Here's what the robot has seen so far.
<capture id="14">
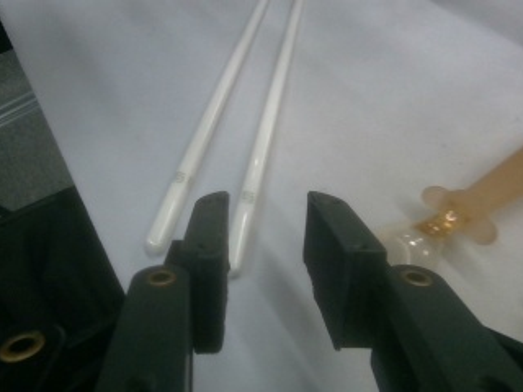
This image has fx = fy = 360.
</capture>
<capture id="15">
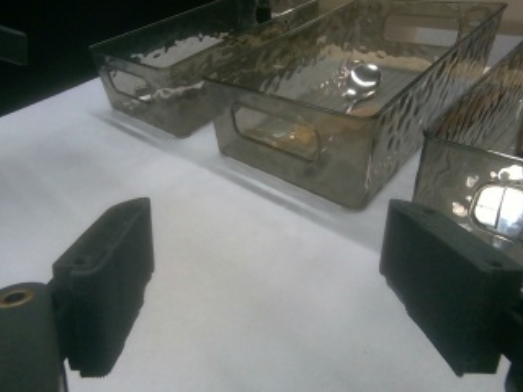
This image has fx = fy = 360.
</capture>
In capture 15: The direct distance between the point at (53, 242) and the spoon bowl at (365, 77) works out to 0.337m.
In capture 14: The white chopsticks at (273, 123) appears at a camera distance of 0.168m.
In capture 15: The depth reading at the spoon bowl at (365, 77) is 0.382m.
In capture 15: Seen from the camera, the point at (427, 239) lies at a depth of 0.078m.
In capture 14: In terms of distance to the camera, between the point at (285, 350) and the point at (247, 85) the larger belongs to the point at (247, 85).
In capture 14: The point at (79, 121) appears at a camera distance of 0.174m.
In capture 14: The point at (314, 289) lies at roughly 0.094m from the camera.
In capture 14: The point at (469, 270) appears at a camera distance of 0.132m.
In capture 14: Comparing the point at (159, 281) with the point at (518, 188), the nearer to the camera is the point at (159, 281).
